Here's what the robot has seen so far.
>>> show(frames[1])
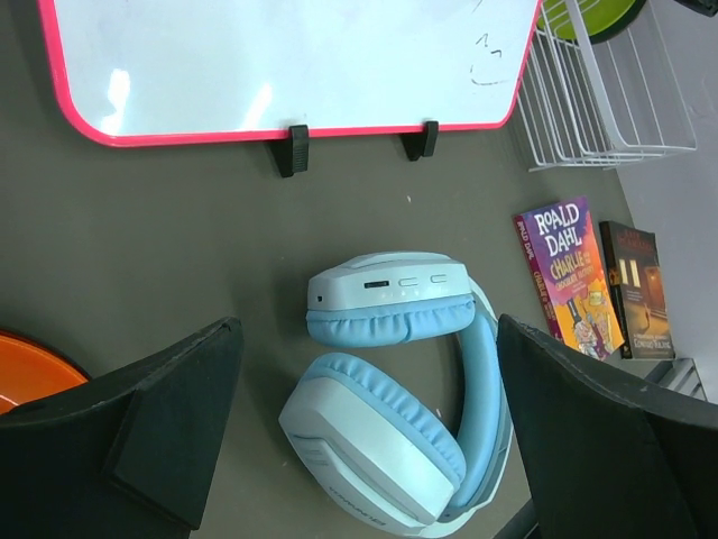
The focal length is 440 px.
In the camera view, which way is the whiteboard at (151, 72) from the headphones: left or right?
left
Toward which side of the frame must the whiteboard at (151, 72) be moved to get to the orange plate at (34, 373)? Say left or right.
left
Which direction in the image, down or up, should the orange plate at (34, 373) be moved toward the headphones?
down
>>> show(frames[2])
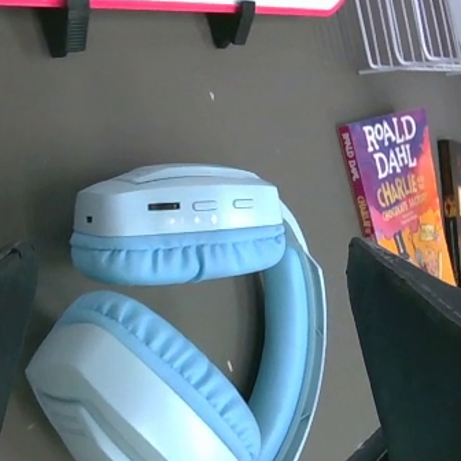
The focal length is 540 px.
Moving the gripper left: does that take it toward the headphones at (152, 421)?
yes
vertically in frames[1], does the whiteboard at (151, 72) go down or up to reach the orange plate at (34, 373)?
down
